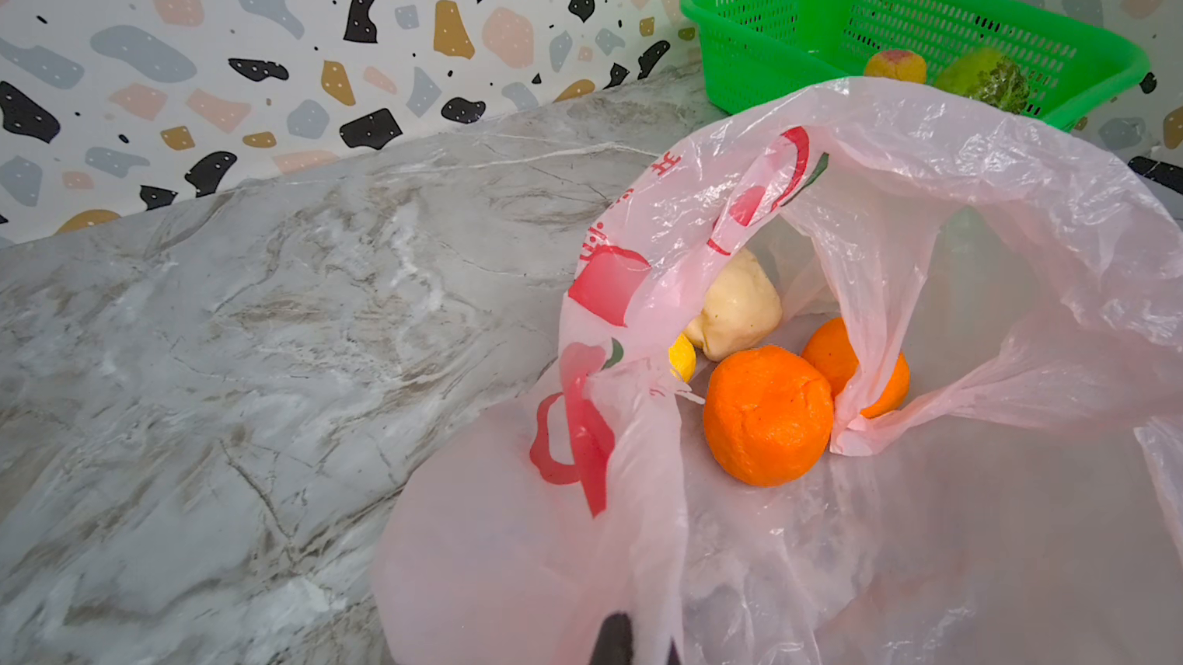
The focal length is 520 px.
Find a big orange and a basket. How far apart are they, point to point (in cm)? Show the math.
Big orange: pixel (768, 410), depth ≈ 27.4 cm
Basket: pixel (793, 22), depth ≈ 63.4 cm
Offset in the image plane ≈ 42.1 cm
Depth offset = 63.4 - 27.4 = 36.0 cm
Total distance = √(offset in the image plane² + depth offset²) = √(42.1² + 36.0²) = 55.4 cm
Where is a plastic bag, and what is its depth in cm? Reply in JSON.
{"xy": [892, 627], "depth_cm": 25.4}
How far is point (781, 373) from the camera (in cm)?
28.5
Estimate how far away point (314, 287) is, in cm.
40.6
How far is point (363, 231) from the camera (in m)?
0.451
